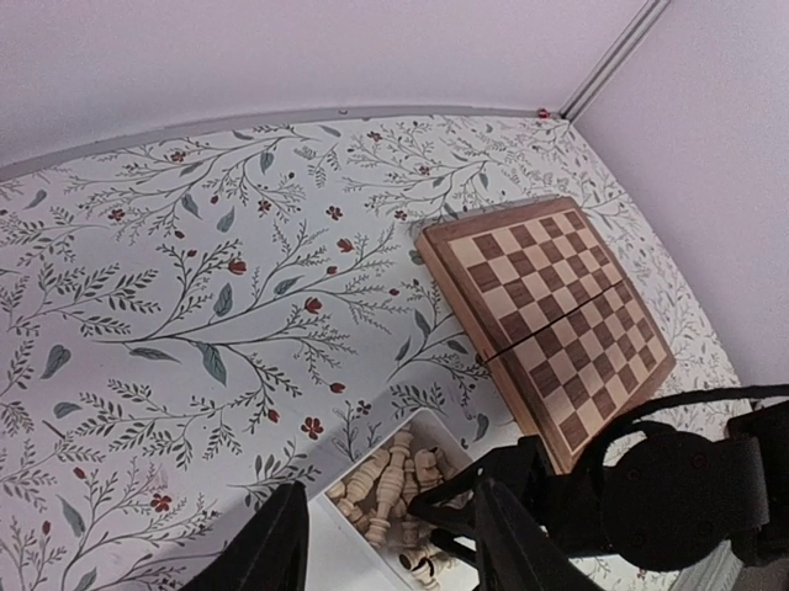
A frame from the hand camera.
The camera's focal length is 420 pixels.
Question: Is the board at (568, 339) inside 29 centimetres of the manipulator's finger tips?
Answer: no

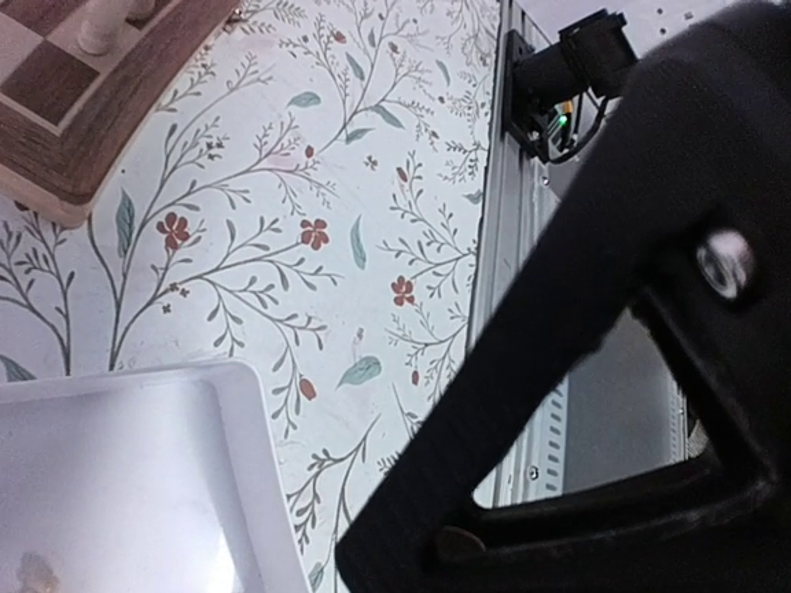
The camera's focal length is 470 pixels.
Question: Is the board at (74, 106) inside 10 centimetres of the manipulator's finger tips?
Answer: no

